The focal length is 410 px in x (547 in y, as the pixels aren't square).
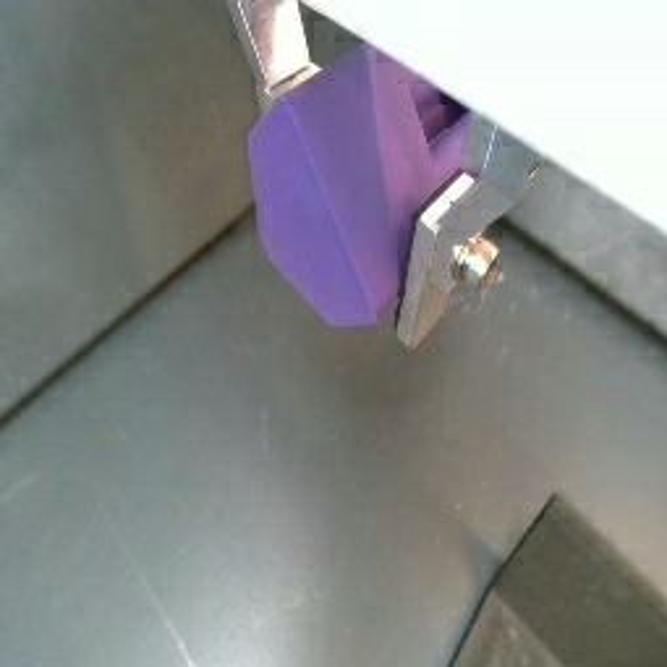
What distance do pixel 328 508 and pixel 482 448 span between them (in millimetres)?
81

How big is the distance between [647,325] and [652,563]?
0.324 feet

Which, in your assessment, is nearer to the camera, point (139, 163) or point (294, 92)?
point (294, 92)

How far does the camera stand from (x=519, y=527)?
0.622 ft

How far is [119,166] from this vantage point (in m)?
0.220

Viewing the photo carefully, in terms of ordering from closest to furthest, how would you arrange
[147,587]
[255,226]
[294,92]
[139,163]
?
1. [294,92]
2. [147,587]
3. [139,163]
4. [255,226]

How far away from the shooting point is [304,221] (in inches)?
5.25

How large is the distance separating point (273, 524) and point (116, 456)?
83mm

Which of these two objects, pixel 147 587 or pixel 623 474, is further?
pixel 623 474

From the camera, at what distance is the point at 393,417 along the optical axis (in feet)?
0.695

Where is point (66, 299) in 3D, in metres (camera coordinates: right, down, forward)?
(-0.140, -0.013, 0.210)

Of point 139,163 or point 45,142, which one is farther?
point 139,163

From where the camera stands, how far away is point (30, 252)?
7.89 inches

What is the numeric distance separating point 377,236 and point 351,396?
0.326ft

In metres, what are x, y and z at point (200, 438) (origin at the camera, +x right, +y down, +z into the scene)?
(-0.067, 0.040, 0.204)

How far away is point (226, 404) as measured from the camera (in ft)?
0.698

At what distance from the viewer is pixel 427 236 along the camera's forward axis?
11.6 cm

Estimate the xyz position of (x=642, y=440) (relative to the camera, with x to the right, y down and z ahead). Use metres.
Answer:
(0.158, 0.041, 0.210)

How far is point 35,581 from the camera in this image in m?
0.174

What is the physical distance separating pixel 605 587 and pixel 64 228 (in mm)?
270

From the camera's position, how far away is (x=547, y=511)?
15.9 centimetres

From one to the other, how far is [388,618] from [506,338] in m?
0.132

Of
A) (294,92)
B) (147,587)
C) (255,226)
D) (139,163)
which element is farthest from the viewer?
(255,226)
